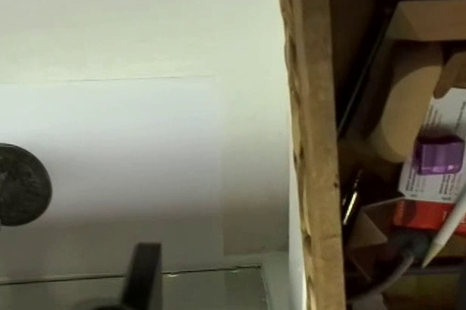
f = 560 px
depth at the purple block seen at 437,159: 31.6 centimetres
the purple block seen at 437,159 aperture needed: 2.6 centimetres
